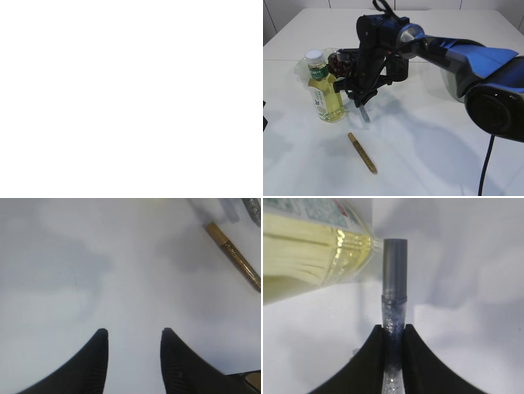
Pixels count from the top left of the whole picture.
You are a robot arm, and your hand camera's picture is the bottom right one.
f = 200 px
Length of the grey cap near (395, 267) (longest side)?
Roughly 31 mm.
Width of the grey cap near (395, 267) please.
Roughly 12 mm.
Looking at this photo, what's the depth of the grey cap near (395, 267)?
Roughly 102 mm.
